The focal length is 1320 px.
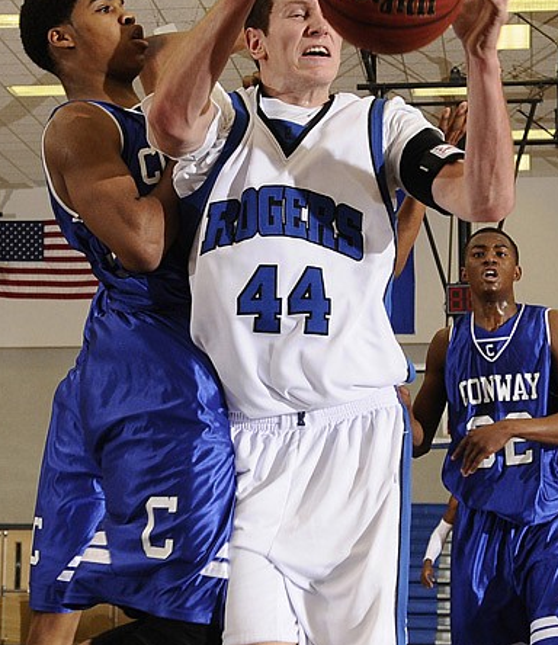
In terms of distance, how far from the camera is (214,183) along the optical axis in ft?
10.4

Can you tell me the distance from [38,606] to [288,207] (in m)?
1.46

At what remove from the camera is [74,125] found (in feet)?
11.2

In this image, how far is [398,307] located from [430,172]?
40.9 feet

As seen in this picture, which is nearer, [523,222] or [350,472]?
[350,472]

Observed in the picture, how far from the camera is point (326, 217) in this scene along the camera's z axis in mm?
3092

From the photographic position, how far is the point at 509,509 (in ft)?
18.1

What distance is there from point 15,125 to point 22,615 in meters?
7.12

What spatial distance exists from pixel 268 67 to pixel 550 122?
44.8 ft

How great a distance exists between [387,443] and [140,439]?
1.90 feet

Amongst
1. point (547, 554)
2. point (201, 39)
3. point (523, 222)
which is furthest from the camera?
point (523, 222)

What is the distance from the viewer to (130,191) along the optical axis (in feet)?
10.4

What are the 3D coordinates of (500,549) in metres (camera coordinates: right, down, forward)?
(0.94, 0.97, 5.54)

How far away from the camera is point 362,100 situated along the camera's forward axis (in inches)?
131

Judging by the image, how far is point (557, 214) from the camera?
1815cm

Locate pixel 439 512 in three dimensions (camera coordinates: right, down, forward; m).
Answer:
(2.17, 2.57, 17.70)

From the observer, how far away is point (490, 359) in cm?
580

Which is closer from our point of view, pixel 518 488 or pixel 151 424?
pixel 151 424

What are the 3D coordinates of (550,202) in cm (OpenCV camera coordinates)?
(378, -167, 1824)

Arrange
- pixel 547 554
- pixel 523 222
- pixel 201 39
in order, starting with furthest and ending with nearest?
pixel 523 222
pixel 547 554
pixel 201 39

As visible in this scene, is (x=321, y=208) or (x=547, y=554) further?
(x=547, y=554)

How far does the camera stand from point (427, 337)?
18.6 meters

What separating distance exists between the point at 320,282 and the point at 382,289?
195 mm
